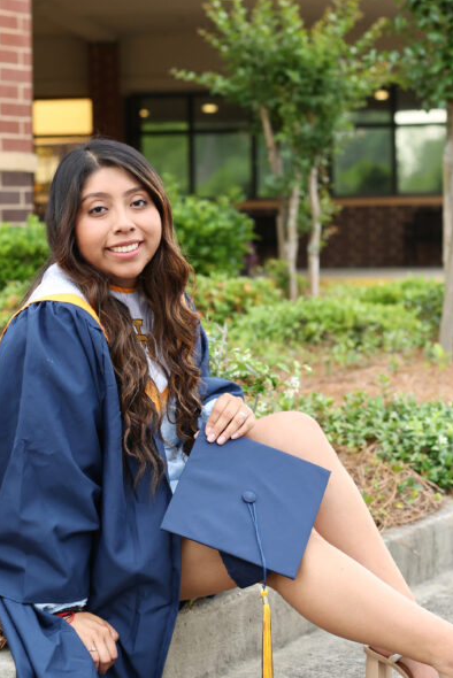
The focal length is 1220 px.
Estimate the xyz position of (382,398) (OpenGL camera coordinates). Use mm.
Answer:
(669, -253, -5245)

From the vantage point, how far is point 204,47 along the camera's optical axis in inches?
871

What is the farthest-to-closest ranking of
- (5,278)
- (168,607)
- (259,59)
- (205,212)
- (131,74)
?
(131,74) → (259,59) → (205,212) → (5,278) → (168,607)

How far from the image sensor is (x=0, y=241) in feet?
23.7

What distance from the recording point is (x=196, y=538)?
9.23 feet

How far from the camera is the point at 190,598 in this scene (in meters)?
3.08

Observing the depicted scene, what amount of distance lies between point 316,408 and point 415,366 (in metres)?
2.05

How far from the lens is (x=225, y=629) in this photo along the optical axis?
3409 millimetres

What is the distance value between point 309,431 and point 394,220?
19944mm

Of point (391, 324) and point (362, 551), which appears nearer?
point (362, 551)

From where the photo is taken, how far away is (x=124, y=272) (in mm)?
3017

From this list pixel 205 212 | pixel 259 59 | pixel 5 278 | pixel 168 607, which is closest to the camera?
pixel 168 607

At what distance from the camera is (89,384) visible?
110 inches

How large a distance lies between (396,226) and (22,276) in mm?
15993

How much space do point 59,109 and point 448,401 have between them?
61.0 ft

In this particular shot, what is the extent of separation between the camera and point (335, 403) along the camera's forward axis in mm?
5309

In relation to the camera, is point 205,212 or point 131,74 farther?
point 131,74

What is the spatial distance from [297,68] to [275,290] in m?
2.55

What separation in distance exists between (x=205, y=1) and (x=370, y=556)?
56.7ft

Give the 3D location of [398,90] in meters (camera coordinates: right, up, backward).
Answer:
(3.20, 4.62, -22.37)

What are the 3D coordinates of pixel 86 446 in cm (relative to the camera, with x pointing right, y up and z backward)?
(-32, -24, -278)

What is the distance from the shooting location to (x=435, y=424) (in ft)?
15.6

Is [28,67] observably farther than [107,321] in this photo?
Yes
